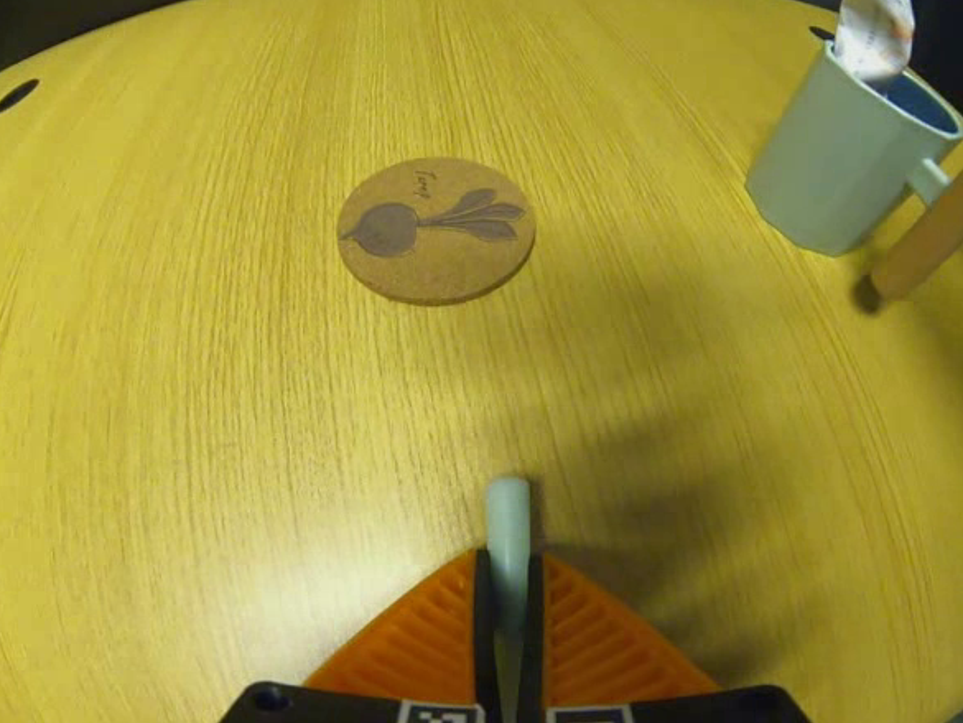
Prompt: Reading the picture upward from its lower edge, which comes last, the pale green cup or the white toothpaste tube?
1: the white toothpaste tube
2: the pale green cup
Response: 1

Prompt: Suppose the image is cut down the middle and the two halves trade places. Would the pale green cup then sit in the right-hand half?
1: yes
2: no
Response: 2

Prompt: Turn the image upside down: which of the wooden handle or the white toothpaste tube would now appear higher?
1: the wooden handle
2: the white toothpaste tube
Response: 1

